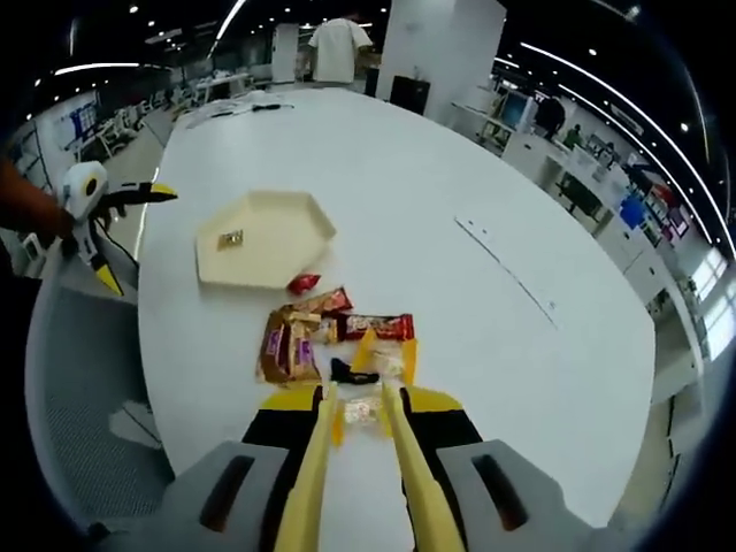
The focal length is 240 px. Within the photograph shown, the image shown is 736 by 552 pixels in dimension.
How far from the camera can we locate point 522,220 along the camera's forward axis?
1.681ft

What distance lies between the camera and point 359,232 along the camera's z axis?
1.280 ft

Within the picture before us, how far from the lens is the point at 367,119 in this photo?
841 millimetres

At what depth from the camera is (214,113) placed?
2.761 ft

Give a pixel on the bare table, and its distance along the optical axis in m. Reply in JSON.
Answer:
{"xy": [460, 173], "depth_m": 0.611}

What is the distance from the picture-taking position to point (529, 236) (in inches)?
18.56

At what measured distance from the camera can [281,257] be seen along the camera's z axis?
332 mm

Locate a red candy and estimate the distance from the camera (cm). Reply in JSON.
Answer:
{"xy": [301, 282], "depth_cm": 29.3}

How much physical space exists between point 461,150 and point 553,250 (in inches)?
20.46

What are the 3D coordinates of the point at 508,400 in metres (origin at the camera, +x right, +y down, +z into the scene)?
(0.186, 0.153, 0.242)

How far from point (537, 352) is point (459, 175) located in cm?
51.1

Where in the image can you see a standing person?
(337, 48)

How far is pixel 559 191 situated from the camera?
2.11 m

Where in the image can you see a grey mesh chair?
(81, 380)

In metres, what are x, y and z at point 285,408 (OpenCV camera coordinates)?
(-0.029, 0.048, 0.079)

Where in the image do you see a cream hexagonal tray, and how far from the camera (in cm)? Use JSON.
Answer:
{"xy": [276, 231], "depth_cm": 36.2}

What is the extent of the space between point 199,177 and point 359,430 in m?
0.62

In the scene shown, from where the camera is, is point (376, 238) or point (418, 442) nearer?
point (418, 442)

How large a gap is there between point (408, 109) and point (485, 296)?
268.8cm

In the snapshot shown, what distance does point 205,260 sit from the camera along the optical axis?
0.29 metres

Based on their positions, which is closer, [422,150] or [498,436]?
[498,436]

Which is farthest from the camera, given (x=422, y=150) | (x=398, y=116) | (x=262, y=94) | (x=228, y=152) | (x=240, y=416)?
(x=262, y=94)
